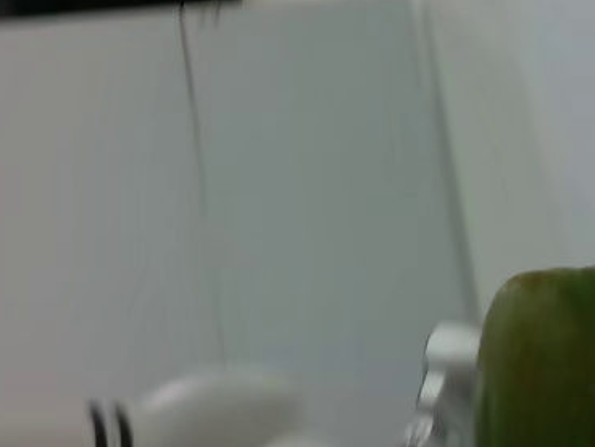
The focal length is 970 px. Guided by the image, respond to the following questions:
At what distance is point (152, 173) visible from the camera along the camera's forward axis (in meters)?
1.494

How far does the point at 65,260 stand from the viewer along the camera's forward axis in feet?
4.812

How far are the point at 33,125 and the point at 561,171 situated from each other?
884mm

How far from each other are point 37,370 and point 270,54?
583 mm

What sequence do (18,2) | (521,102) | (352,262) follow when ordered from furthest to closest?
1. (18,2)
2. (352,262)
3. (521,102)

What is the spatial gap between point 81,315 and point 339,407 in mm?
397

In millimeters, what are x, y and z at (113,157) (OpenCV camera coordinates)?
(-275, -99, 1505)

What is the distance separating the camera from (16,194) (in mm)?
1500

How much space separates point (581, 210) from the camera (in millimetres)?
913

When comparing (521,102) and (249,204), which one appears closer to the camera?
(521,102)

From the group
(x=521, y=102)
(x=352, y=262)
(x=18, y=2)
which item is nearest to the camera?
(x=521, y=102)

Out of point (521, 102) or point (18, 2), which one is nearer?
point (521, 102)

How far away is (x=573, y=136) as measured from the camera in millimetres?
915

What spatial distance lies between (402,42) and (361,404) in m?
0.560

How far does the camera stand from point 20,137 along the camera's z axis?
1.525 m

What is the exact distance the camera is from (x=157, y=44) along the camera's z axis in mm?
1551

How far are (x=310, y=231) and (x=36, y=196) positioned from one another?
412 mm

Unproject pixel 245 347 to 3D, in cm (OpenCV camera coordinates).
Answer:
(-7.4, 17.8, 140.5)

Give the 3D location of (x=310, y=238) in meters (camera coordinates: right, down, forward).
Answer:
(0.019, 0.021, 1.441)

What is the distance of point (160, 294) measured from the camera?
4.726ft

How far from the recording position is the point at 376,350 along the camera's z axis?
4.537 ft

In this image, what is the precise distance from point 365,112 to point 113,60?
0.399 metres
